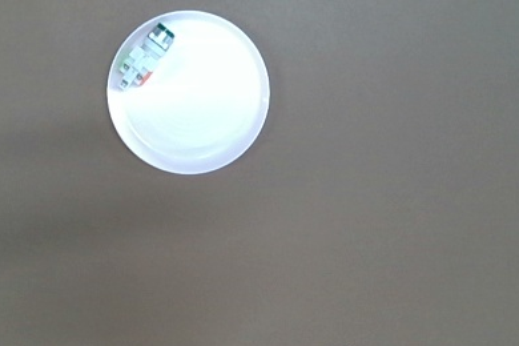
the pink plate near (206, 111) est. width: 18.6cm
